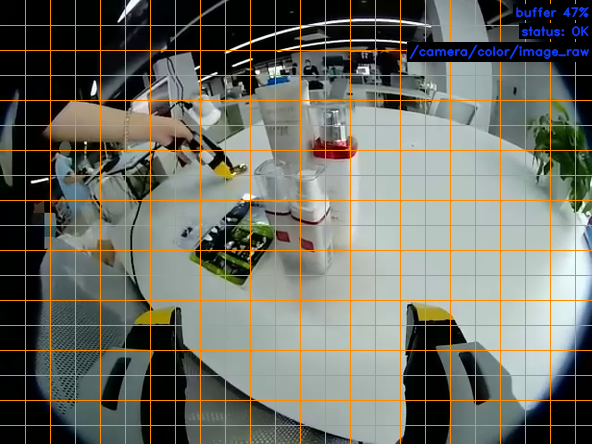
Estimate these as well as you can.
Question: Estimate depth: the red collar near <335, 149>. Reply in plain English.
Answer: The estimated depth of the red collar near <335, 149> from the camera is 6.1 inches.

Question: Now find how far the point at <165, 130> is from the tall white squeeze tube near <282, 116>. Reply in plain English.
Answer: A straight line from the tall white squeeze tube near <282, 116> to the point at <165, 130> would be 12.3 inches long.

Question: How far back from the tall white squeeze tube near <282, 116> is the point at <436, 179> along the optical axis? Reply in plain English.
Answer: From the viewpoint, the point at <436, 179> is farther than the tall white squeeze tube near <282, 116> by approximately 5.6 inches.

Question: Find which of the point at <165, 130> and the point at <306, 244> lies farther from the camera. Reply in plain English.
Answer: Between the point at <165, 130> and the point at <306, 244>, the one lying at greater depth is the point at <165, 130>.

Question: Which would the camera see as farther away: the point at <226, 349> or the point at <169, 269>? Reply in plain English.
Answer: Of the point at <226, 349> and the point at <169, 269>, the one with the larger depth is the point at <169, 269>.

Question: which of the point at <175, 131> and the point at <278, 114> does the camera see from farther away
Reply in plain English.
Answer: Of the point at <175, 131> and the point at <278, 114>, the more remote from the camera is the point at <175, 131>.

